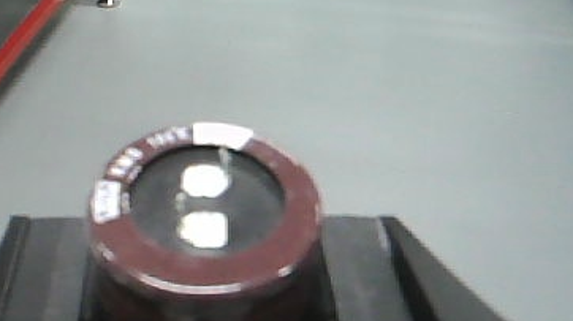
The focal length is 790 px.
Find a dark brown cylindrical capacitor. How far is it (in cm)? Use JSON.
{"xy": [204, 217], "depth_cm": 9.3}
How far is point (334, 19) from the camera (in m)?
2.534
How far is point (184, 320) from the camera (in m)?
0.085
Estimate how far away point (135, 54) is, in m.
2.347
